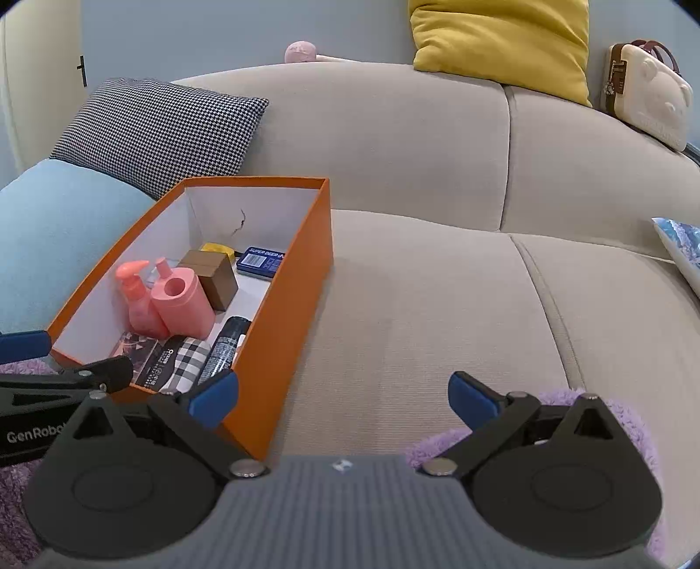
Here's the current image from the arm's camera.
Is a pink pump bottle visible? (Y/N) Y
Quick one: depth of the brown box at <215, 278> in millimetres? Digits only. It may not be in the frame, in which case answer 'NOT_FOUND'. 326
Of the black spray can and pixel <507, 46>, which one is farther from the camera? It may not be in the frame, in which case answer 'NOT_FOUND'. pixel <507, 46>
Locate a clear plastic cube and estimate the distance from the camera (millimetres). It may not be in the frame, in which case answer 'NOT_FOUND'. NOT_FOUND
